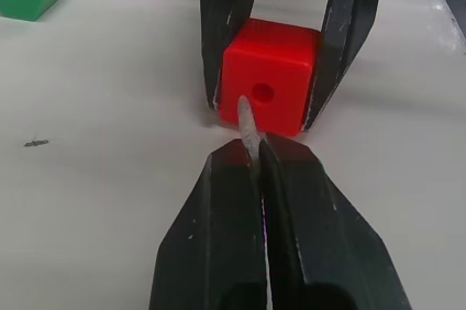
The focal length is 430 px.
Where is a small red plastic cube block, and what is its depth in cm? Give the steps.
Position in the image: (270, 58)
Opposite edges: (222, 67), (309, 84)
Apparent size = √((309 − 222)² + (84 − 67)²) = 89 px
Real size ≈ 2.9 cm
Depth = focal length × real size ÷ apparent size = 430 × 2.9 ÷ 89 = 14.0 cm
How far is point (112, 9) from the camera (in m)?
0.219
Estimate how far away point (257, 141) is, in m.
0.105
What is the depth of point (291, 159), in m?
0.082
